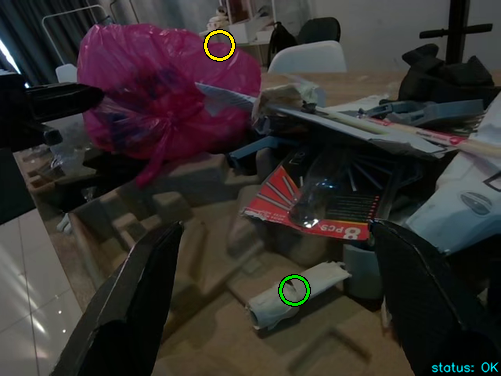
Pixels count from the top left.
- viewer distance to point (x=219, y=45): 354 mm.
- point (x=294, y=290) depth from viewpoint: 186 mm.
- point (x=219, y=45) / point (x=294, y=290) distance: 283 mm.
